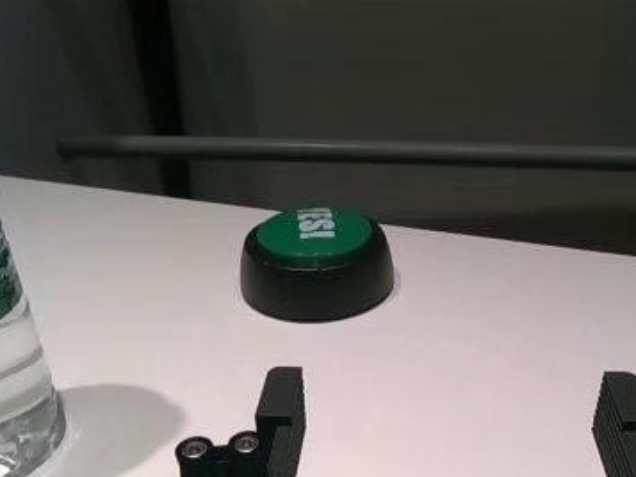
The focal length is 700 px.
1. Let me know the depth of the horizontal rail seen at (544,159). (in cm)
68.5
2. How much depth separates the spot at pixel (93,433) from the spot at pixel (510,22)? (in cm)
47.6
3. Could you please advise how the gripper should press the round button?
Gently, straight down on its top
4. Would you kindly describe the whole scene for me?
A pale tabletop holds a round black button with a green top and white lettering, and part of a clear bottle shows at the left edge. Behind the table, a dark rail runs across a dark grey background. Black gripper fingers are visible along the bottom of the view.
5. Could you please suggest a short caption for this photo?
Push button on a white table
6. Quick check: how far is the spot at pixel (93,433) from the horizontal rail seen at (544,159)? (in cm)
52.8
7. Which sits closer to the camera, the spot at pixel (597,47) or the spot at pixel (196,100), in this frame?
spot at pixel (597,47)
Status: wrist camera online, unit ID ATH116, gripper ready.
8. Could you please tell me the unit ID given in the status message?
The unit ID is ATH116.
